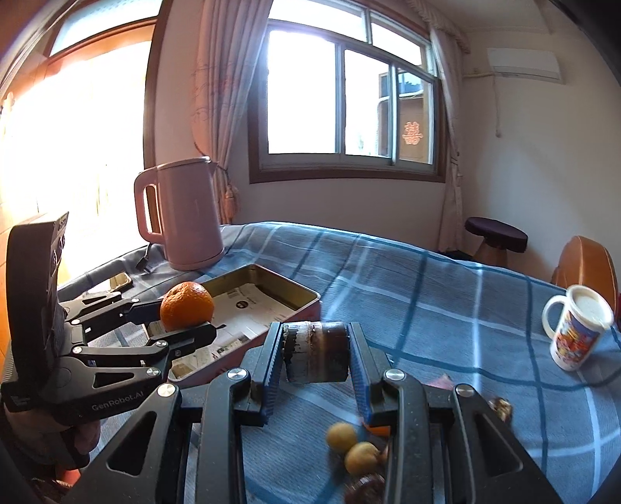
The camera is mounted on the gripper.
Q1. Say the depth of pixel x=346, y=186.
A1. ~146.8cm

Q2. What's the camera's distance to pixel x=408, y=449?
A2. ~4.4cm

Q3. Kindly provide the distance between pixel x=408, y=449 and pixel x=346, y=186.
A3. ~154.5cm

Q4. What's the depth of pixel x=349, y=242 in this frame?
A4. ~44.0cm

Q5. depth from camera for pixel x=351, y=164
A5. ~149.7cm

